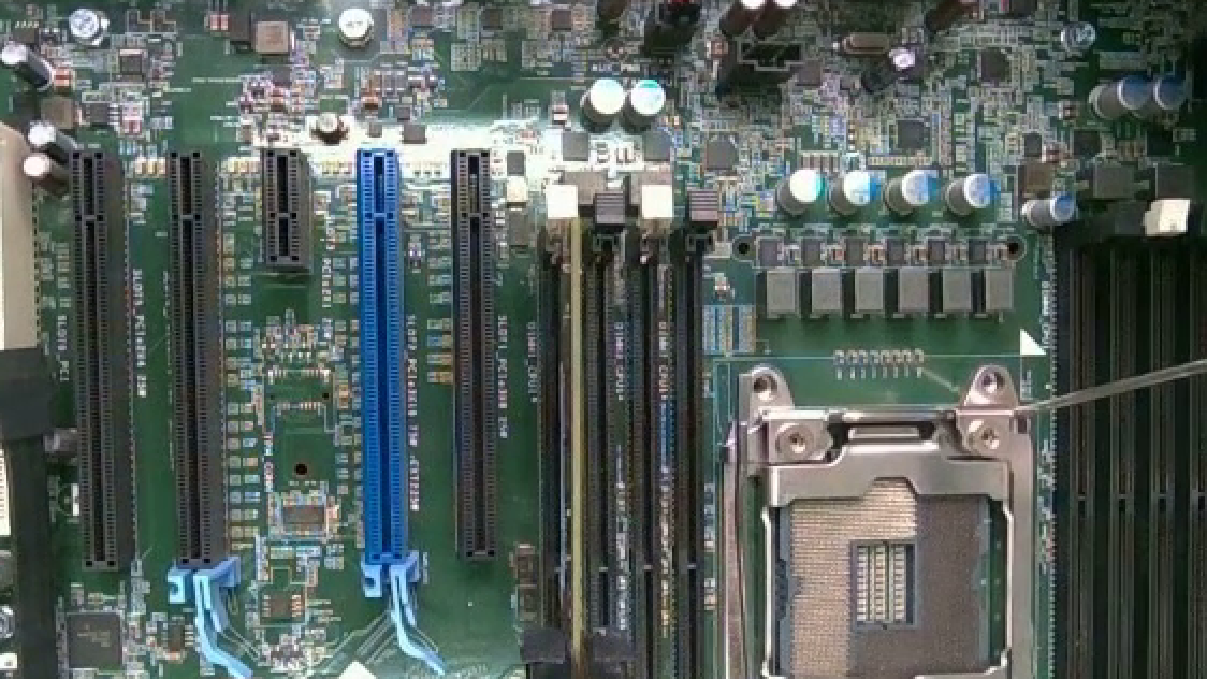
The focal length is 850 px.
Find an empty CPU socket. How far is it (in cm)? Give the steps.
Location: (890, 585)
Edge pixels: (744, 575), (1031, 575)
Span in the image = 1031 - 744 = 287 px
True span ≈ 7.1 cm
Distance = focal length × true span / span in the image = 850 × 7.1 / 287 = 21.0 cm
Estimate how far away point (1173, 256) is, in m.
0.20
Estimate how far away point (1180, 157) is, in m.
0.20
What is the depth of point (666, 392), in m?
0.20
